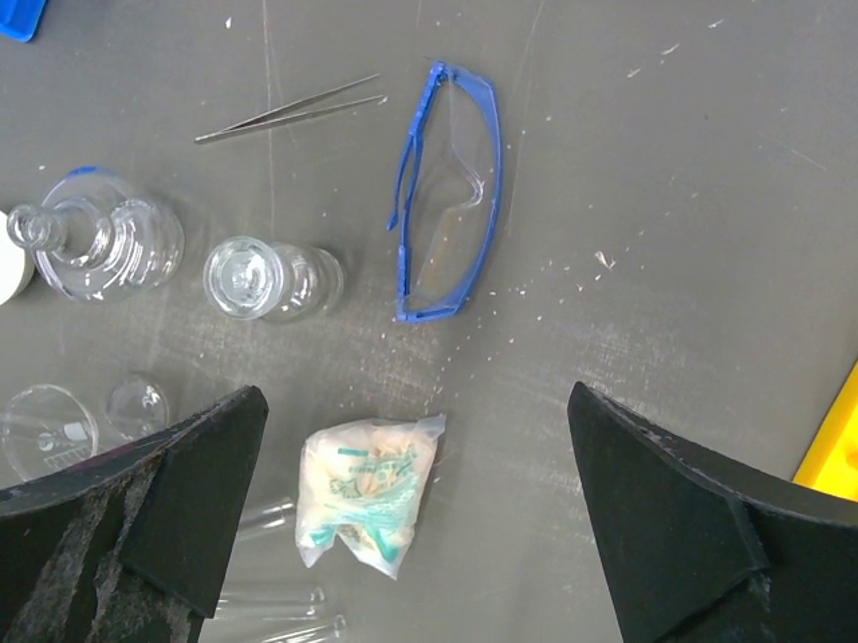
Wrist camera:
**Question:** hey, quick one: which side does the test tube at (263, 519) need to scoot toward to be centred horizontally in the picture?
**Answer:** right

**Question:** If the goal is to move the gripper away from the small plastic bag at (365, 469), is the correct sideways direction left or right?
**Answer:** right

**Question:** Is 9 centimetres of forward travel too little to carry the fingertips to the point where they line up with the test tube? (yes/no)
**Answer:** No

